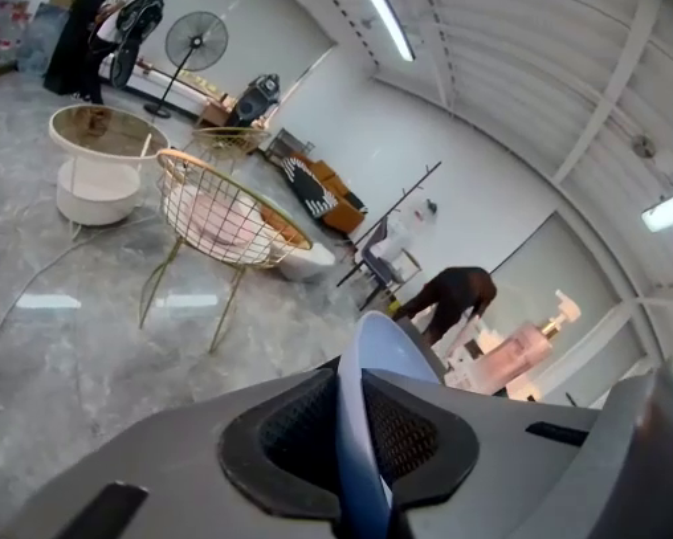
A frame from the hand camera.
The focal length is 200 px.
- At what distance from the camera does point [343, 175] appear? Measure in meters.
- around 3.370 m
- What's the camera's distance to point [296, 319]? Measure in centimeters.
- around 126.6 cm
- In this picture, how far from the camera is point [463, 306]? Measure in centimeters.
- around 145.9 cm
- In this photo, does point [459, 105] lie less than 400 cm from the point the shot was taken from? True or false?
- true
